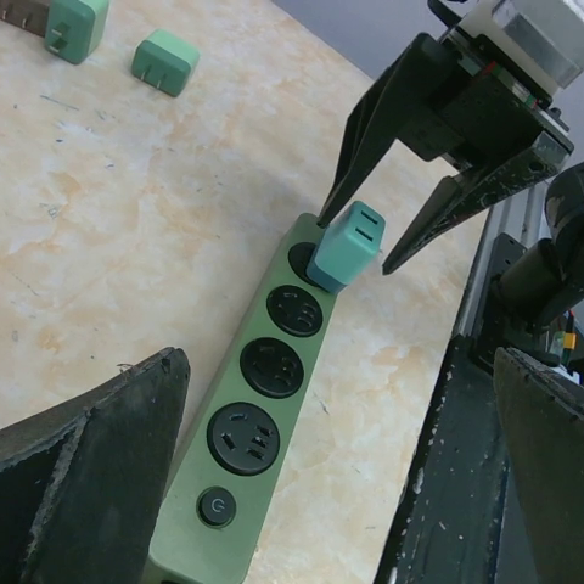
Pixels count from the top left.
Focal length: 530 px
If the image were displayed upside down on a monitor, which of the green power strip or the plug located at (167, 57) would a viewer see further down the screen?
the plug
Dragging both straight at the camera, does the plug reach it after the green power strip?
yes
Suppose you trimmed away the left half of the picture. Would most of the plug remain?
no
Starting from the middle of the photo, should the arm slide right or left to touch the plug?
left
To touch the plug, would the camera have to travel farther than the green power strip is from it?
yes
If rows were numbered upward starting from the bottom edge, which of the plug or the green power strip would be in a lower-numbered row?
the green power strip
